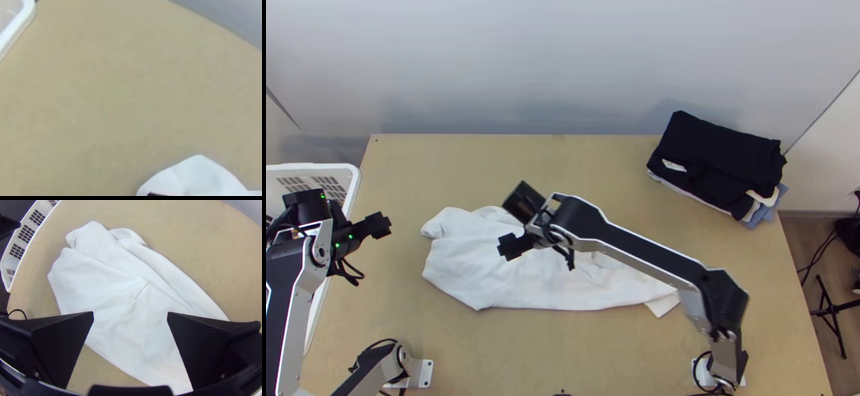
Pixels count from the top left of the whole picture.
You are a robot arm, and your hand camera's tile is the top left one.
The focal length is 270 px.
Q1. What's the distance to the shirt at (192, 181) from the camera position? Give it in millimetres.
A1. approx. 296 millimetres

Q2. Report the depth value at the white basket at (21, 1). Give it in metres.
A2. approx. 0.370 metres

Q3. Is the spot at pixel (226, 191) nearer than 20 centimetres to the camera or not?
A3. nope

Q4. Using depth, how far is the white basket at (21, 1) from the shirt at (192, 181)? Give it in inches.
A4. approx. 13.6 inches

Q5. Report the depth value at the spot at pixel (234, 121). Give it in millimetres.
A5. approx. 362 millimetres

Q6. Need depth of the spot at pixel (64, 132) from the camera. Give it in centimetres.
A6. approx. 28.7 centimetres

